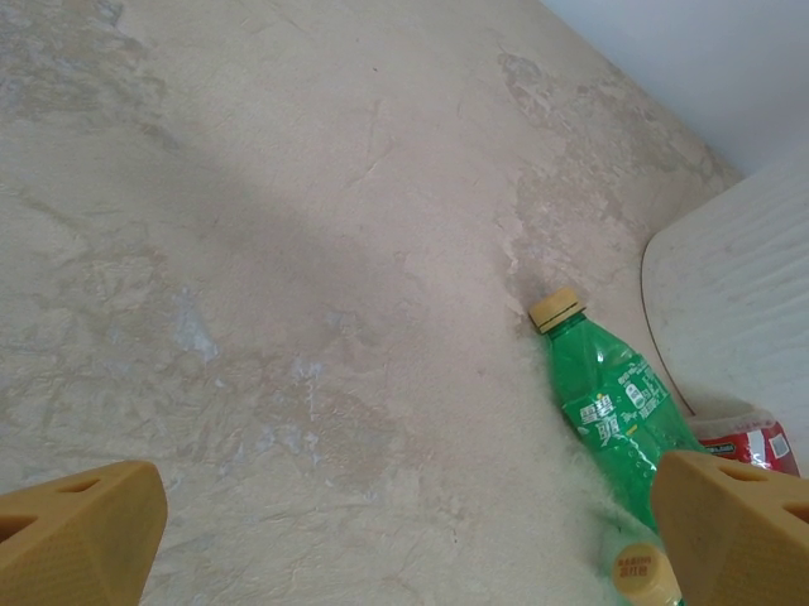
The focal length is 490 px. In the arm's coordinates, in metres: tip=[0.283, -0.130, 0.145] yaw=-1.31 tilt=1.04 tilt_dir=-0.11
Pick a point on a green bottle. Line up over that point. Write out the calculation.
Green bottle: at (616, 403)
Where the gripper would land: (227, 516)
Offset right in the picture ~ 0.195 m
Offset up in the picture ~ 0.063 m
Picture right, in the arm's axes = (cos(yaw), sin(yaw)) = (cos(-1.31), sin(-1.31)) = (0.258, -0.966)
Picture up, in the arm's axes = (-sin(yaw), cos(yaw)) = (0.966, 0.258)
Move = offset right * picture right + offset up * picture up = 0.195 * (0.258, -0.966) + 0.063 * (0.966, 0.258) = (0.111, -0.172) m
Goal = tip + move = (0.283, -0.130) + (0.111, -0.172) = (0.394, -0.302) m
Distance to move = sqrt(0.111**2 + (-0.172)**2) = 0.205 m
Lined up before the move (within 0.02 m)? 0.205 >= 0.02, so no
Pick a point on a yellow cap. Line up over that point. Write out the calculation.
Yellow cap: at (560, 306)
Where the gripper would land: (227, 516)
Offset right in the picture ~ 0.173 m
Offset up in the picture ~ 0.124 m
Picture right, in the arm's axes = (cos(yaw), sin(yaw)) = (cos(-1.31), sin(-1.31)) = (0.258, -0.966)
Picture up, in the arm's axes = (-sin(yaw), cos(yaw)) = (0.966, 0.258)
Move = offset right * picture right + offset up * picture up = 0.173 * (0.258, -0.966) + 0.124 * (0.966, 0.258) = (0.164, -0.135) m
Goal = tip + move = (0.283, -0.130) + (0.164, -0.135) = (0.447, -0.265) m
Distance to move = sqrt(0.164**2 + (-0.135)**2) = 0.212 m
Lined up before the move (within 0.02 m)? 0.212 >= 0.02, so no
